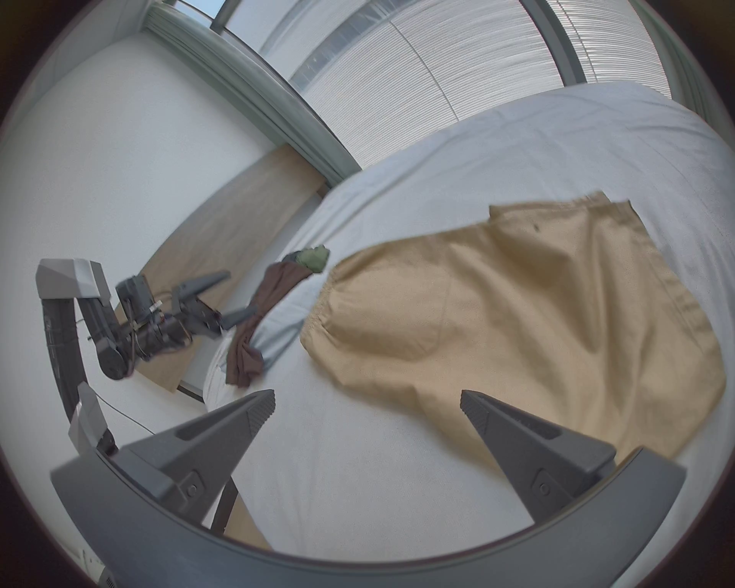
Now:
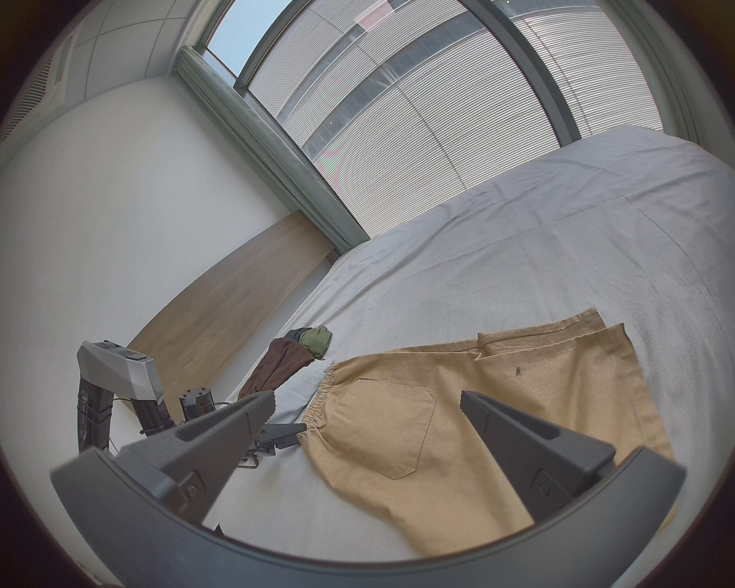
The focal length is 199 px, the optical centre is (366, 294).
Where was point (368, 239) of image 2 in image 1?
[360, 170]
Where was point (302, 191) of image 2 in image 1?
[289, 123]
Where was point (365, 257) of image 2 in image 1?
[360, 183]
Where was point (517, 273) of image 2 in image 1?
[522, 171]
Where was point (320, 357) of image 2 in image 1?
[320, 271]
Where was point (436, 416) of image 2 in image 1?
[453, 285]
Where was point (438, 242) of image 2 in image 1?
[438, 158]
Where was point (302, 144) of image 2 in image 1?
[287, 77]
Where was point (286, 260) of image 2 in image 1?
[276, 194]
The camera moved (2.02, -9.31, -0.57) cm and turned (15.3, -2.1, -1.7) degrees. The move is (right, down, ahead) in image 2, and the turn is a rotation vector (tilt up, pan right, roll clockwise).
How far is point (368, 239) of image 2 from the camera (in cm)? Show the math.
Same point in image 1: (360, 170)
Lens distortion: too large to triangulate
Depth ≈ 136.0 cm
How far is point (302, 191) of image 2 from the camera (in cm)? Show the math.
Same point in image 1: (289, 123)
Lens distortion: too large to triangulate
Depth ≈ 120.6 cm
